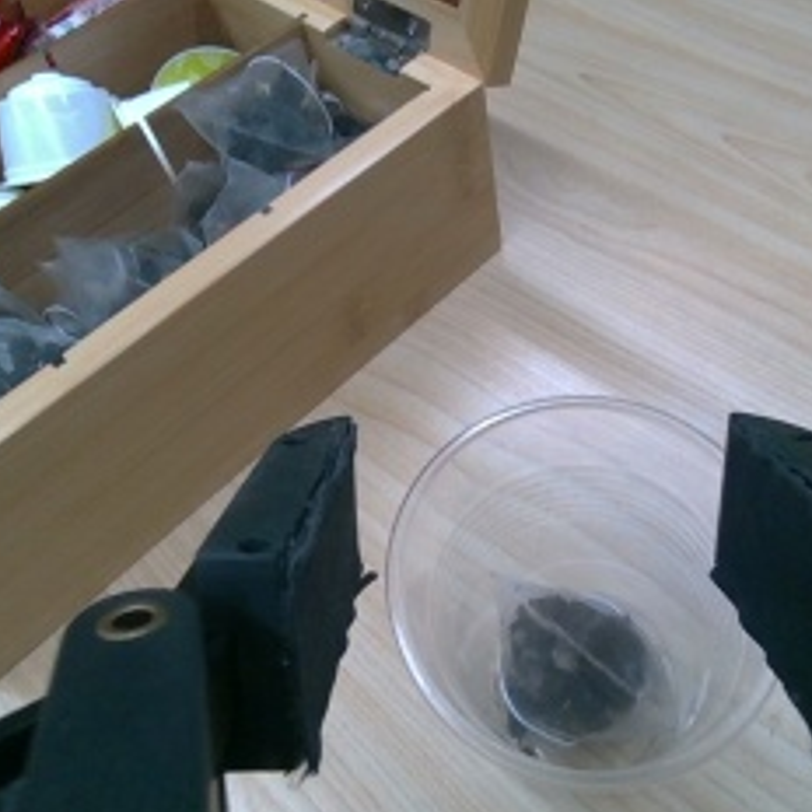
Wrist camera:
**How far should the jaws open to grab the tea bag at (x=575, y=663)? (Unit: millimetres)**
45 millimetres.

